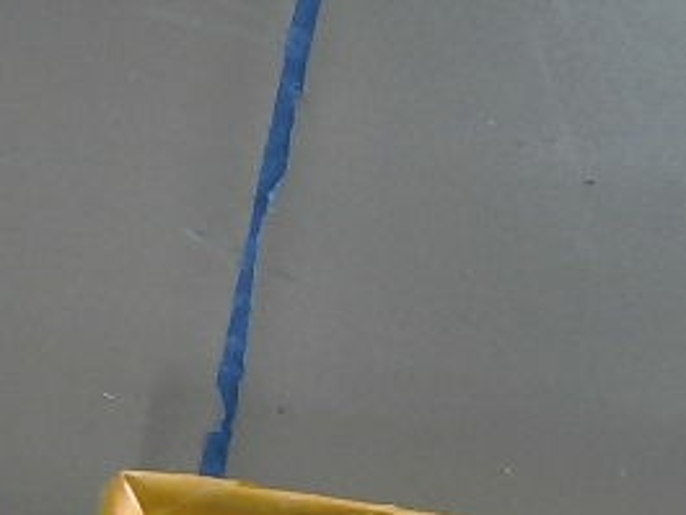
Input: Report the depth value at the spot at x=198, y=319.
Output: 450 mm
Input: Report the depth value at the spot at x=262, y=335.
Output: 445 mm
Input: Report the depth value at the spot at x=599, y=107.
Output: 446 mm
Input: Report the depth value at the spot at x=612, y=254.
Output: 433 mm
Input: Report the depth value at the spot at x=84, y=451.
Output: 444 mm
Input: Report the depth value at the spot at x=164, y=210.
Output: 462 mm
